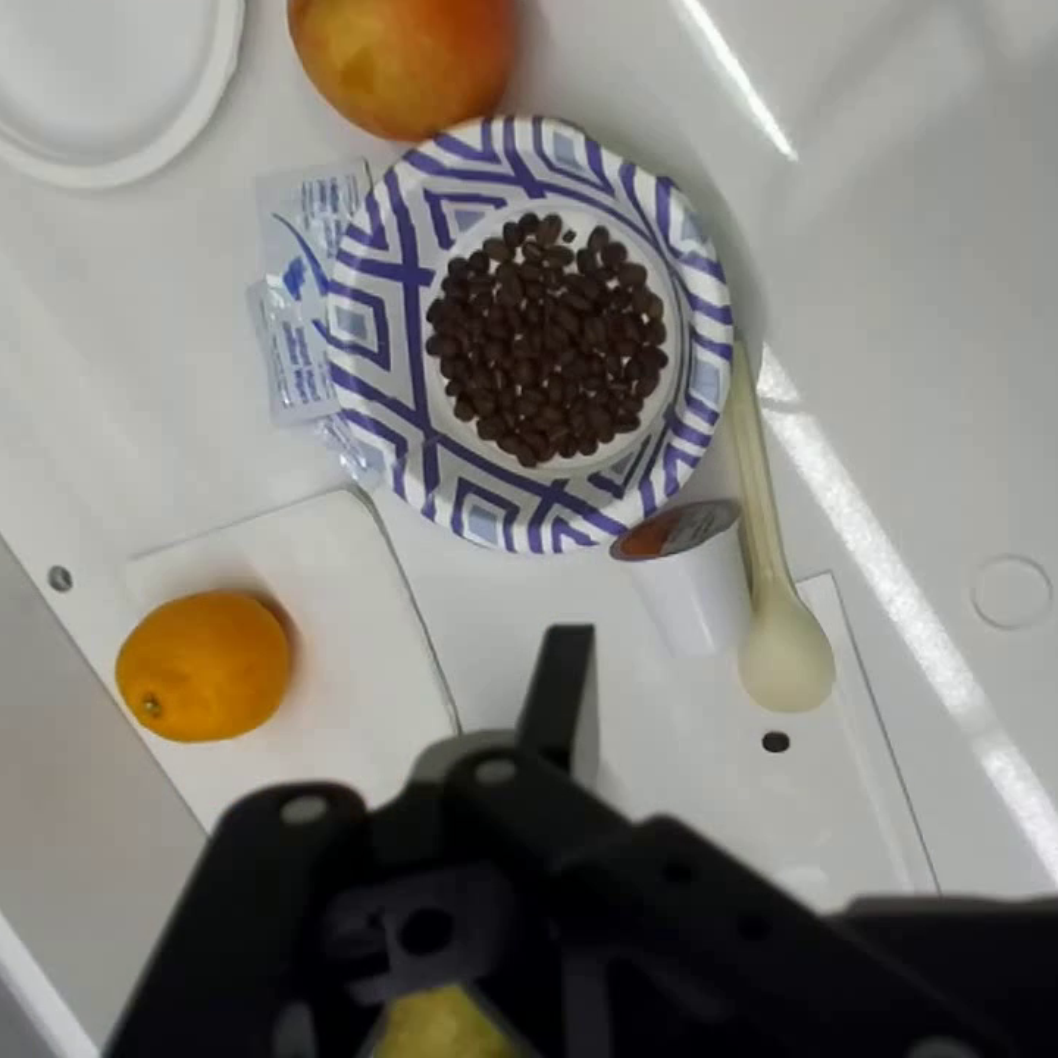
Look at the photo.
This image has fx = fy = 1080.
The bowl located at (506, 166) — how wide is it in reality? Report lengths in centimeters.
It measures about 15.3cm.

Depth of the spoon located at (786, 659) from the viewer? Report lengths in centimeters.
I'd estimate 41.0cm.

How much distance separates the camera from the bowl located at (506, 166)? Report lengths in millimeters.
The depth is 377mm.

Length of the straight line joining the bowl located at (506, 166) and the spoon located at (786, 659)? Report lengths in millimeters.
206mm

